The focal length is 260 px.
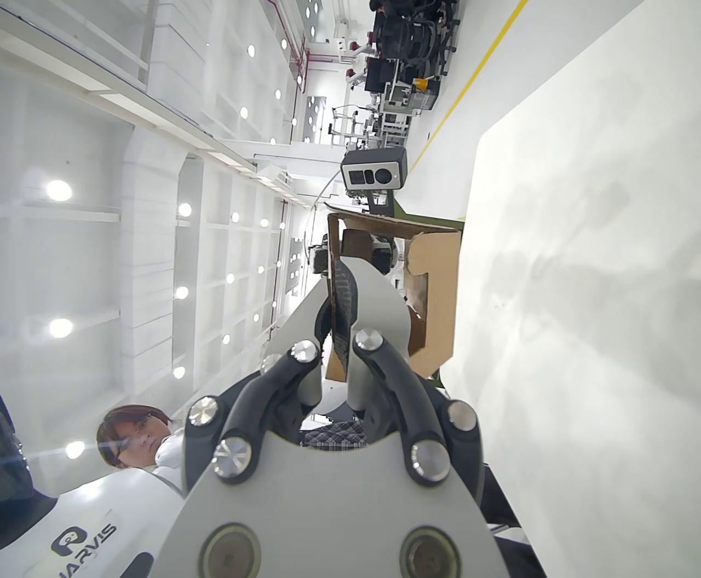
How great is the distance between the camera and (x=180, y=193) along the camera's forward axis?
4.688 metres

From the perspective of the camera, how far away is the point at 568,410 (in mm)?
260

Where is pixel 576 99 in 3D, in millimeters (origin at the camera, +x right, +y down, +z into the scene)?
(288, -213, 287)

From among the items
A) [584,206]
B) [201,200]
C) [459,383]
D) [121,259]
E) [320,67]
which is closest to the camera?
[584,206]

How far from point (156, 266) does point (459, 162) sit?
4.681 metres

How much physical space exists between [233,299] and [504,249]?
642.2cm

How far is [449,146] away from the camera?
3.037 metres

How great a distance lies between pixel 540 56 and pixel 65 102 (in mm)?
4790

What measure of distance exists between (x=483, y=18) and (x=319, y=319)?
3.544 meters

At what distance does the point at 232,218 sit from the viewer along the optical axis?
19.188 ft

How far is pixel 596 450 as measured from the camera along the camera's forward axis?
0.217 metres

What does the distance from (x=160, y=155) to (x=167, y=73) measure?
3.896ft

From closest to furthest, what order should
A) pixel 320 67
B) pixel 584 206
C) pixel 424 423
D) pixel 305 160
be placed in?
pixel 424 423 < pixel 584 206 < pixel 305 160 < pixel 320 67

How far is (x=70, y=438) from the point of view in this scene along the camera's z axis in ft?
11.018

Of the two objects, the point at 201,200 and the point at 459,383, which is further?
the point at 201,200

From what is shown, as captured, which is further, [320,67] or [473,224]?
[320,67]

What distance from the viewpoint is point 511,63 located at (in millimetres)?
1703

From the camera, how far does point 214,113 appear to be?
470.7cm

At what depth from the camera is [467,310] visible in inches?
22.05

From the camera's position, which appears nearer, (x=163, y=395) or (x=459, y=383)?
(x=459, y=383)

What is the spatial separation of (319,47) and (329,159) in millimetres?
3528

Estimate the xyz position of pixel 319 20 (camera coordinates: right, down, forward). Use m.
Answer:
(-0.518, -6.445, 6.253)

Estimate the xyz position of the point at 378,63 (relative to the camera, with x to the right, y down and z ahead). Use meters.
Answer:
(0.589, -3.267, 3.881)
